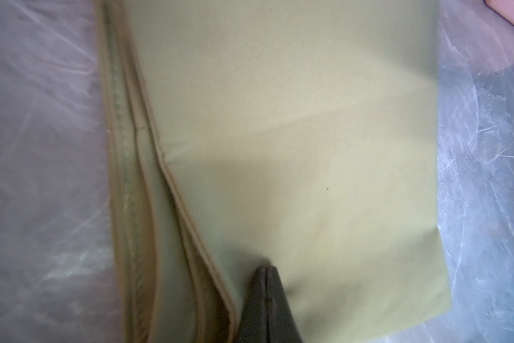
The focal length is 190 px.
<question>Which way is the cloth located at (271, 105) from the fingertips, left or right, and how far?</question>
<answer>Right 3 millimetres.</answer>
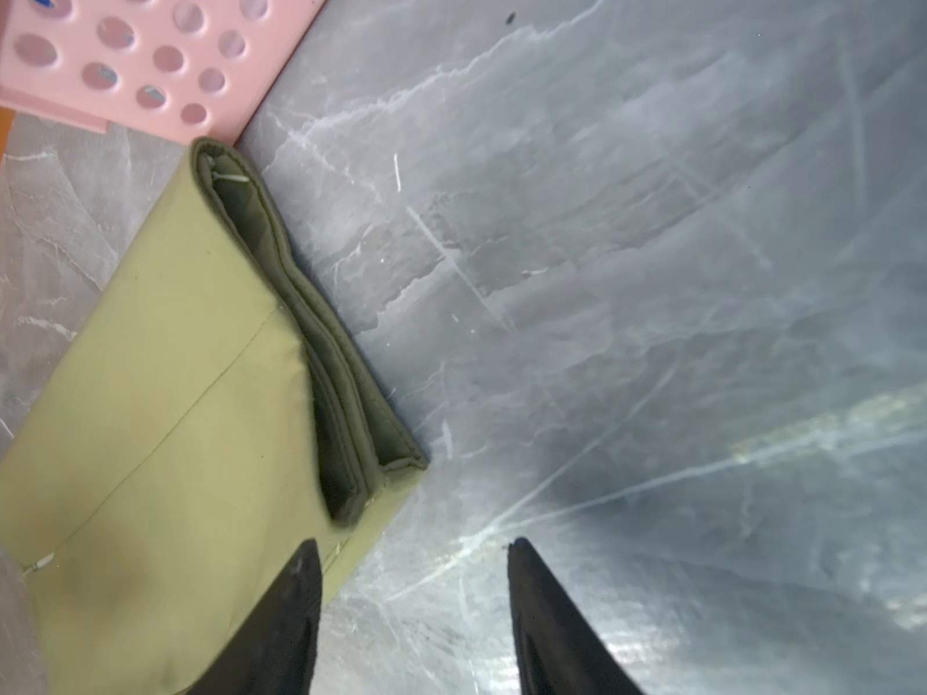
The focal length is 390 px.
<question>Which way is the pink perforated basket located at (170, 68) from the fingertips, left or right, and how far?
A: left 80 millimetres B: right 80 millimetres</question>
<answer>A: left 80 millimetres</answer>
